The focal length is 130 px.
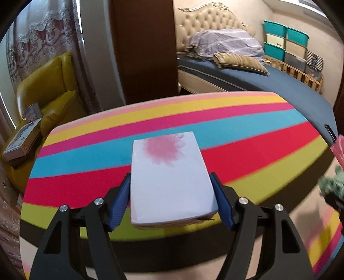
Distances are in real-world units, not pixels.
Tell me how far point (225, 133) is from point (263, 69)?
1.29m

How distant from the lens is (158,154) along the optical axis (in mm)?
126

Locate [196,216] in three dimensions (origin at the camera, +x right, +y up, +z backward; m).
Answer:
(0.018, -0.054, -0.084)

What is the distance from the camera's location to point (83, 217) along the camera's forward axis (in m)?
0.06

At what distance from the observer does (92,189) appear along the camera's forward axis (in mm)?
163

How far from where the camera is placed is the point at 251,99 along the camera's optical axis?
32.4 cm

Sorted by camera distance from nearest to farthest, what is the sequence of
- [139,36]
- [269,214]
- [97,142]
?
[269,214] < [97,142] < [139,36]

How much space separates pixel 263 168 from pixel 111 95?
148.7 cm

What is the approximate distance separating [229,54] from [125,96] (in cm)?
110.2

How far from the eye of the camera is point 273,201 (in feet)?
0.42

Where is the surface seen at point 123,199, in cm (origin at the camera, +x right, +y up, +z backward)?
(-3.7, -4.4, -9.1)

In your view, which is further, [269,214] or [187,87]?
[187,87]

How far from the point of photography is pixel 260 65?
0.95m

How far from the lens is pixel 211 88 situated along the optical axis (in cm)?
122.7

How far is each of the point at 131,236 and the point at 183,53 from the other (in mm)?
1891

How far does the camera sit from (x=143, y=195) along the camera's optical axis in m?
0.10

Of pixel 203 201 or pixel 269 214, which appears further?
pixel 203 201

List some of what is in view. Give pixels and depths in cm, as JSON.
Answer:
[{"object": "striped table", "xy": [247, 138], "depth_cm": 21.7}]
